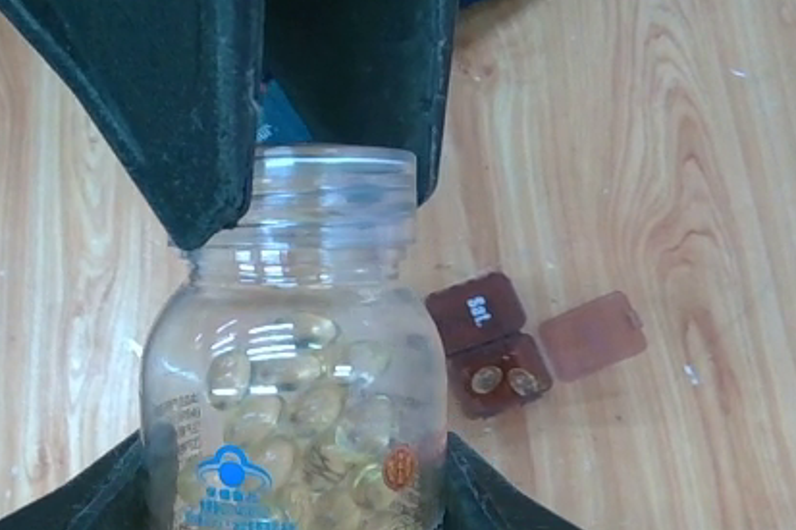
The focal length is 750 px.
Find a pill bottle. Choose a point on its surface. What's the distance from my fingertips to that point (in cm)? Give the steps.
Where the fingertips would meet: pixel (299, 450), depth ≈ 14.9 cm
Pill bottle: pixel (291, 380), depth ≈ 10.3 cm
Ahead = object depth - fingertip depth = 10.3 - 14.9 = -4.6 cm
Right of the fingertips ≈ 0.1 cm
Down from the fingertips ≈ -1.6 cm
Straight-line distance = √(ahead² + right² + down²) = √((-4.6)² + 0.1² + (-1.6)²) = 4.9 cm
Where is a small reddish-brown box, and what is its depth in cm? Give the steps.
Pixel: (502, 374)
Opposite edges: (487, 343), (510, 406)
Span in pixels = √((510 - 487)² + (406 - 343)²) = 67 px
Real span ≈ 2.9 cm
Distance = focal length × real span / span in pixels = 750 × 2.9 / 67 = 32.5 cm
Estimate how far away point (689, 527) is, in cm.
32.4
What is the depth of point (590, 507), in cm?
32.5
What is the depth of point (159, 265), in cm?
35.0
